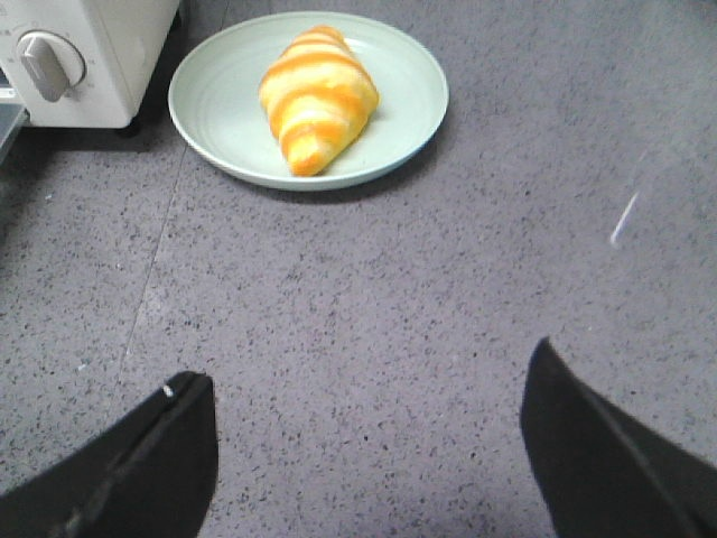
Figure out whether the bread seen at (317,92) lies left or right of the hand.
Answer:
Left, no doubt.
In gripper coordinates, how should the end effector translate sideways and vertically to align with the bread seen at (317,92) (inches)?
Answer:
Shift 1.2 inches left and 1.7 inches up.
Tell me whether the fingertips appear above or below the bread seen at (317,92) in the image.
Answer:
The fingertips appear below the bread seen at (317,92) in the image.
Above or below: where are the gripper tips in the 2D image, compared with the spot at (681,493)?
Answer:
The gripper tips appear above the spot at (681,493) in the 2D image.
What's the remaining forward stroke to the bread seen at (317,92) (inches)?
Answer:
Approx. 11.0 inches.
